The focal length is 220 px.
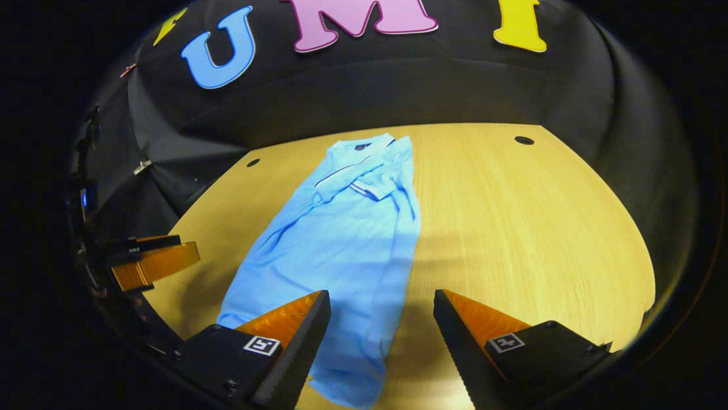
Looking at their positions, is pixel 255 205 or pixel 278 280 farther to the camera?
pixel 255 205

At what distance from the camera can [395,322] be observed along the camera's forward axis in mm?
182

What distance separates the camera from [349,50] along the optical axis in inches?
15.48

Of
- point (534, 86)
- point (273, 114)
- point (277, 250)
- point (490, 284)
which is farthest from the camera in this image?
point (273, 114)

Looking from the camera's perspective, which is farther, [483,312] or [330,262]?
[330,262]

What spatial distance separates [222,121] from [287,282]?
74.4 cm

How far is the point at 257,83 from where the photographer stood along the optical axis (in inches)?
19.15

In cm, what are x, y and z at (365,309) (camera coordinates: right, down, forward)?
(0.0, 12.9, 20.4)

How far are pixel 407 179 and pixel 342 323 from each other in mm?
259

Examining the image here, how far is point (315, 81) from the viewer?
1.601 feet

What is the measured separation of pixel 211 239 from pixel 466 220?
508 millimetres

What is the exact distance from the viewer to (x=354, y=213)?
1.102 feet

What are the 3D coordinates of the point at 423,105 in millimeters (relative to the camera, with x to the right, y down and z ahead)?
(166, -322, 520)

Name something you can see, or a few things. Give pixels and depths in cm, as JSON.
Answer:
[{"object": "shirt", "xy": [345, 242], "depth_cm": 29.0}]

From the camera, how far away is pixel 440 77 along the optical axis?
428 millimetres

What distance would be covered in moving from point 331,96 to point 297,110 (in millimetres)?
134

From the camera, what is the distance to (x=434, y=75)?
42.5 centimetres

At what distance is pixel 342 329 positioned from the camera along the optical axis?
0.621 ft
